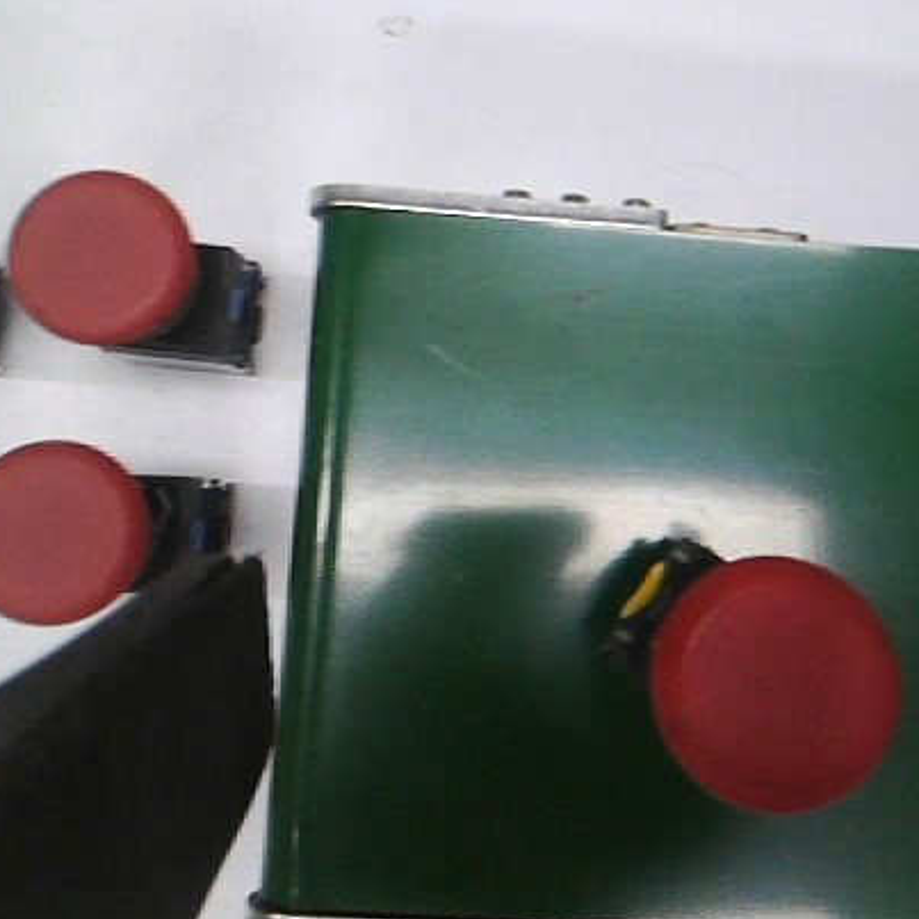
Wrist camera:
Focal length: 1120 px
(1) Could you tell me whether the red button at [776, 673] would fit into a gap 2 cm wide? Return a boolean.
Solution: False
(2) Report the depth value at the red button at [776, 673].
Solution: The red button at [776, 673] lies at roughly 6.8 in from the camera.
